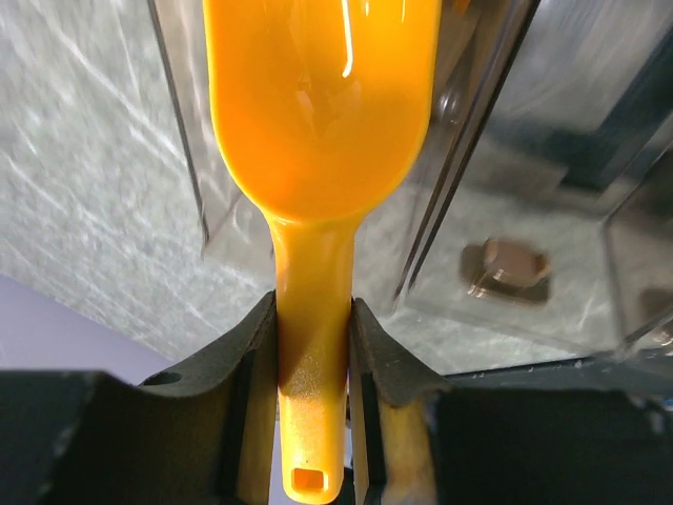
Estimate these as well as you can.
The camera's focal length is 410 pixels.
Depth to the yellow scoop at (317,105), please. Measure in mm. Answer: 113 mm
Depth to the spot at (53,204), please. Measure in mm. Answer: 301 mm
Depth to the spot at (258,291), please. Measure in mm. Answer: 322 mm
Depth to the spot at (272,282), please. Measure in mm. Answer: 303 mm
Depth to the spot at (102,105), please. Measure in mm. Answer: 208 mm
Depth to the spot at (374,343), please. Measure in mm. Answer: 99 mm
